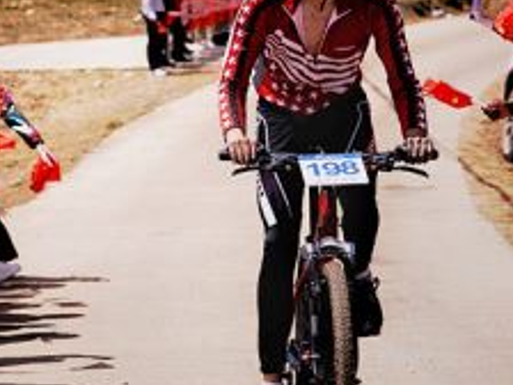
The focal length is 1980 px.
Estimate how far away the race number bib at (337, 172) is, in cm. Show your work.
Opposite edges: (300, 170), (366, 169)
Physical size: about 24.5 cm
Size in pixels = sqrt((366 - 300)^2 + (170 - 169)^2) = 66 px
Distance = focal length * physical size / size in pixels = 1980 * 24.5 / 66 = 735.0 cm
